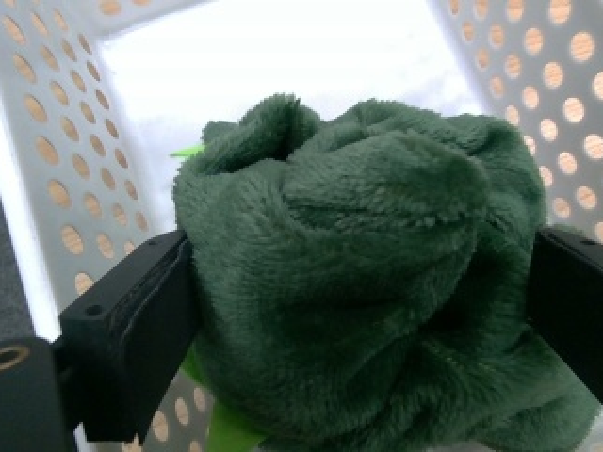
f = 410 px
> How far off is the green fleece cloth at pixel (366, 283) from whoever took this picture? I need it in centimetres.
I'd estimate 8.5 centimetres.
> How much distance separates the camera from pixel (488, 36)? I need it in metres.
It's about 0.160 metres away.
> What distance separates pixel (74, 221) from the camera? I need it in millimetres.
Depth: 119 millimetres.
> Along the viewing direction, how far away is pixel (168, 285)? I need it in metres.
0.077 metres, roughly.
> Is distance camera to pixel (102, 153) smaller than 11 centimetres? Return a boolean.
false
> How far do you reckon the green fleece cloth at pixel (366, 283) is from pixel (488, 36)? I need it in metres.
Roughly 0.131 metres.
